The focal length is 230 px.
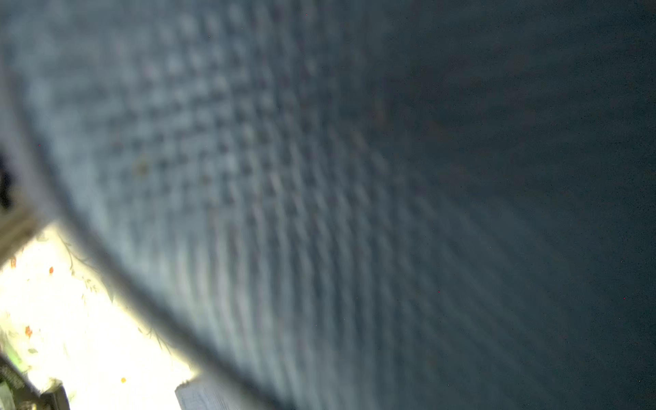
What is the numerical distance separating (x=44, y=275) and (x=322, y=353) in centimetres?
33.7

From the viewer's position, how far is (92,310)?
0.708 feet

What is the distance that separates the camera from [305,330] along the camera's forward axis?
71mm

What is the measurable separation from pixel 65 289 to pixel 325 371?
30.3 cm

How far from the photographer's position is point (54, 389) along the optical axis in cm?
24.3

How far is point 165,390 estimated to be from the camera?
0.612 ft

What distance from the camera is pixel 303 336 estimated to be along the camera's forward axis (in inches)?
2.79

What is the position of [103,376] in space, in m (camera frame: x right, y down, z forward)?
(-0.201, 0.157, 0.216)

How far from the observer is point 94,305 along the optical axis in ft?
0.700

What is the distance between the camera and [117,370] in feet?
0.682

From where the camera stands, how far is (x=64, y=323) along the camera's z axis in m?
0.234

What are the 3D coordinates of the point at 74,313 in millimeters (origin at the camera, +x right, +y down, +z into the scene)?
(-238, 105, 227)

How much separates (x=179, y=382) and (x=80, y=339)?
0.134 meters

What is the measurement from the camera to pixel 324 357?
69mm

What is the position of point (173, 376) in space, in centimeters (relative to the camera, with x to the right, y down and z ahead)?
(-11.3, 13.1, 18.2)
